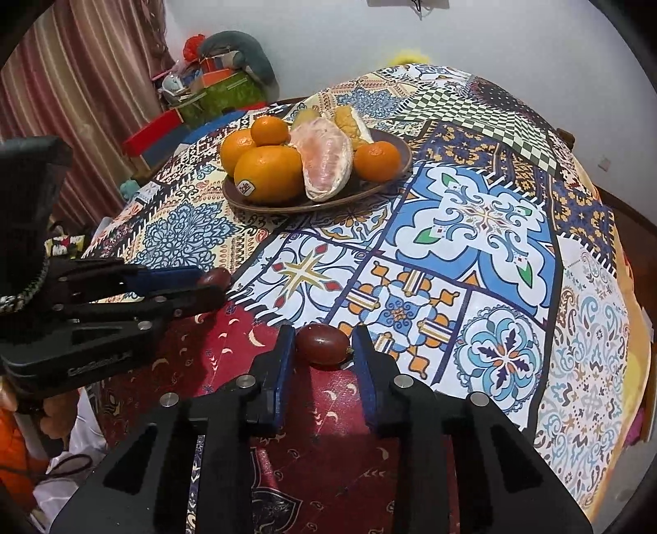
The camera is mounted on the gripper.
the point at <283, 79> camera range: 1290mm
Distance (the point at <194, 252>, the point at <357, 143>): 170mm
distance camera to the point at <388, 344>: 125mm
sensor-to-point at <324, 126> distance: 192mm
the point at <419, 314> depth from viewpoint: 130mm
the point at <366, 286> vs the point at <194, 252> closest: The point at <366, 286>
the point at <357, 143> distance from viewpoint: 197mm
